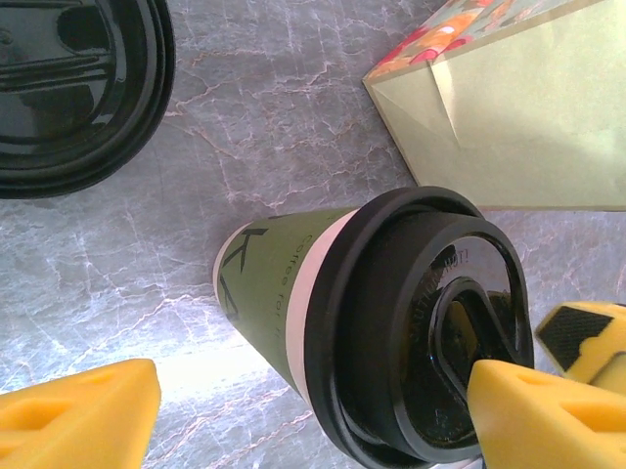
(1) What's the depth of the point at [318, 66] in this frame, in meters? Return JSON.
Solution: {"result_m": 0.226}
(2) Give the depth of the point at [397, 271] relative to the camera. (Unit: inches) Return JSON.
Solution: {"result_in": 4.1}
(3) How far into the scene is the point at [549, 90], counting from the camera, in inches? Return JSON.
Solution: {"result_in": 6.6}
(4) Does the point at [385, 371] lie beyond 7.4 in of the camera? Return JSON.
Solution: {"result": false}
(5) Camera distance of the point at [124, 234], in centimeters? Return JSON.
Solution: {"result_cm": 17.5}
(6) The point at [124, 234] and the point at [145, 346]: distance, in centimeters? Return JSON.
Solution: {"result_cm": 5.5}
